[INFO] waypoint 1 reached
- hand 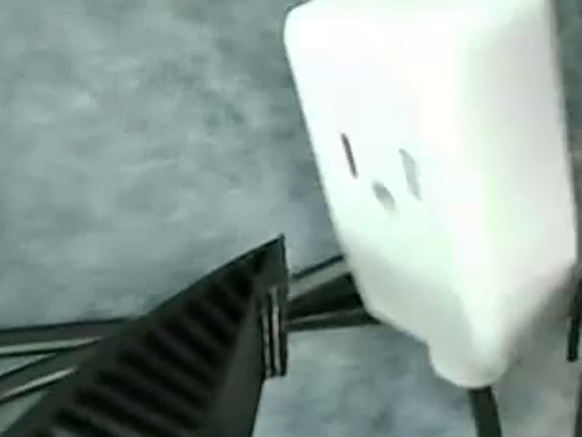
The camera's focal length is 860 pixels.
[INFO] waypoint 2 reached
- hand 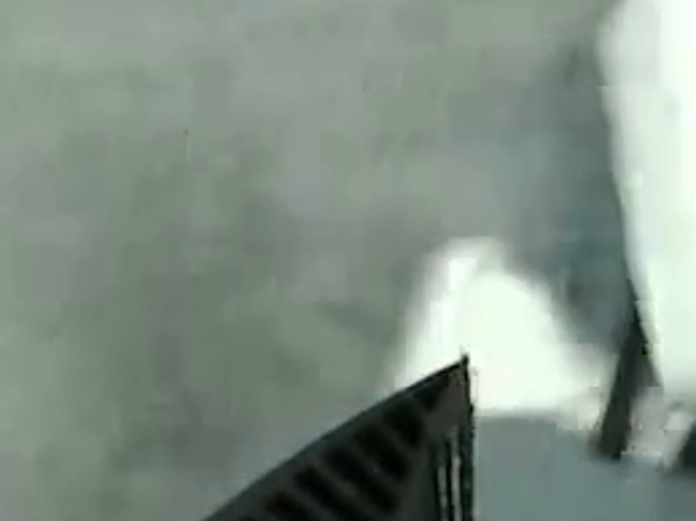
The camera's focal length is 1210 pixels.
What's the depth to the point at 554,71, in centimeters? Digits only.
16
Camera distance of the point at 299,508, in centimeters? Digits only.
11
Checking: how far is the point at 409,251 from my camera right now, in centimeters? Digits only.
18
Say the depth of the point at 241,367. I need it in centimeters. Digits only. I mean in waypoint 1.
11
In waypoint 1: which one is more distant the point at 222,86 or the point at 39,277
point at 39,277
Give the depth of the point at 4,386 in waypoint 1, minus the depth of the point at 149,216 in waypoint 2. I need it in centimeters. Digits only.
-4
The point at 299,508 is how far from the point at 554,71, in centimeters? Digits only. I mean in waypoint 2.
8
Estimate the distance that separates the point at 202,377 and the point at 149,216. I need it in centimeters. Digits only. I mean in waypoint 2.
3
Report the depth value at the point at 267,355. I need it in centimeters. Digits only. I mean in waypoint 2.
19
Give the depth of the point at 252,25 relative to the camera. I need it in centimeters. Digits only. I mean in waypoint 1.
13
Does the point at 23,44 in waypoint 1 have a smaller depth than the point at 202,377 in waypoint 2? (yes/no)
Yes.
